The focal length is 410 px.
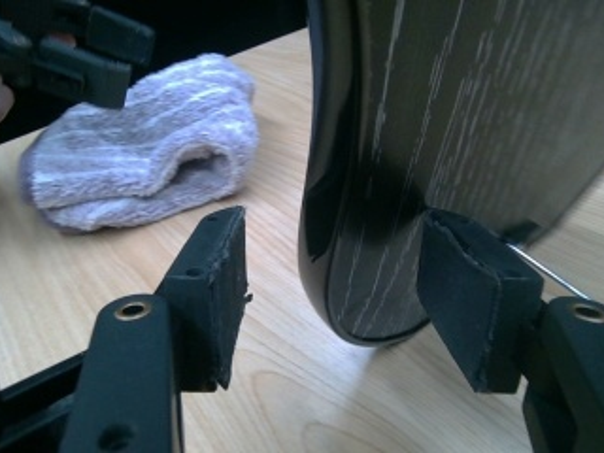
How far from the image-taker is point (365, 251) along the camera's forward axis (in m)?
0.094

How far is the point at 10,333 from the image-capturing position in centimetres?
19.6

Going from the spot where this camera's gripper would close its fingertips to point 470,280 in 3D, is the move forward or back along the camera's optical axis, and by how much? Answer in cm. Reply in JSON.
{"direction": "back", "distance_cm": 3.4}

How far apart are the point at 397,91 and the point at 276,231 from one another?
161 mm

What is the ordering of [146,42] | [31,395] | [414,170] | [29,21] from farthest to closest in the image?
[146,42] > [29,21] > [414,170] > [31,395]

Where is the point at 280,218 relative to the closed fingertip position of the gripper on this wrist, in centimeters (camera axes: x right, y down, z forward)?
(-2.1, -1.1, 12.6)

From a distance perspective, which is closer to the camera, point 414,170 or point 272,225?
point 414,170

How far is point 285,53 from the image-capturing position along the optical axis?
0.481 m

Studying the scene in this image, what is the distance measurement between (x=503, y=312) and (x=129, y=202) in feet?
0.721

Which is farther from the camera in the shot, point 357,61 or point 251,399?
point 251,399

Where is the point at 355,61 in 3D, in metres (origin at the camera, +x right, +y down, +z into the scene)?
(0.009, -0.026, 0.065)

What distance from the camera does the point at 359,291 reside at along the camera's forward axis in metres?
0.105

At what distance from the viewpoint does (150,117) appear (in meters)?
0.239

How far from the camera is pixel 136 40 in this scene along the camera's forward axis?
261 mm

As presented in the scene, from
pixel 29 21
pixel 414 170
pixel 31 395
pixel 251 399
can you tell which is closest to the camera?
pixel 31 395

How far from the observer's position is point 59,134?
0.799ft

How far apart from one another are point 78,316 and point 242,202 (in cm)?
10.9

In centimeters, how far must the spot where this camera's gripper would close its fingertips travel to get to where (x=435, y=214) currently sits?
2.9

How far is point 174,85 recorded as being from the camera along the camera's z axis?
240 mm

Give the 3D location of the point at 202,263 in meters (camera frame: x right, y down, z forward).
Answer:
(-0.019, 0.007, 0.078)

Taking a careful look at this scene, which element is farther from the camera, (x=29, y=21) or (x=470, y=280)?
(x=29, y=21)

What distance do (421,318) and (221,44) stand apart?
1183mm

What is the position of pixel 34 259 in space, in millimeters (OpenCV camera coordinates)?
(-156, 19, 238)

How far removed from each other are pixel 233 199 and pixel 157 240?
0.053 meters

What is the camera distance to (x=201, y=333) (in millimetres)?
74

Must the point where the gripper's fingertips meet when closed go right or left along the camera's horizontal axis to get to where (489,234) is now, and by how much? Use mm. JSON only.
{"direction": "right", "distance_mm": 32}
